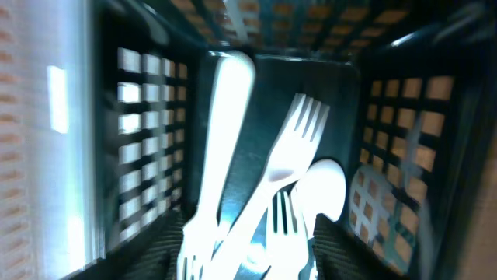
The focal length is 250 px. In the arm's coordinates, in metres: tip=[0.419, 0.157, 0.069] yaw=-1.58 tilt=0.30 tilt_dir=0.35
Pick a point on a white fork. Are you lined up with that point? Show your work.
White fork: pixel (287, 251)
Where the gripper would land: (257, 181)
Offset right in the picture ≈ 0.019 m
Offset up in the picture ≈ -0.041 m
Picture right, in the arm's axes = (cos(yaw), sin(yaw)) = (cos(-1.58), sin(-1.58)) = (-0.009, -1.000)
Picture up, in the arm's axes = (-sin(yaw), cos(yaw)) = (1.000, -0.009)
Move = offset right × picture right + offset up × picture up = 0.019 × (-0.009, -1.000) + (-0.041) × (1.000, -0.009) = (-0.041, -0.019) m
Goal = tip + move = (0.419, 0.157) + (-0.041, -0.019) = (0.378, 0.138) m
Length of the move = √((-0.041)² + (-0.019)²) = 0.045 m
Lined up (within 0.02 m)? 0.045 ≥ 0.02, so no
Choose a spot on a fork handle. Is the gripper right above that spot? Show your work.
Fork handle: pixel (230, 255)
Where the gripper would land: (257, 181)
Offset right in the picture ≈ -0.018 m
Offset up in the picture ≈ -0.053 m
Picture right, in the arm's axes = (cos(yaw), sin(yaw)) = (cos(-1.58), sin(-1.58)) = (-0.009, -1.000)
Picture up, in the arm's axes = (-sin(yaw), cos(yaw)) = (1.000, -0.009)
Move = offset right × picture right + offset up × picture up = -0.018 × (-0.009, -1.000) + (-0.053) × (1.000, -0.009) = (-0.053, 0.018) m
Goal = tip + move = (0.419, 0.157) + (-0.053, 0.018) = (0.366, 0.175) m
Length of the move = √((-0.053)² + 0.018²) = 0.056 m
Lined up (within 0.02 m)? 0.056 ≥ 0.02, so no
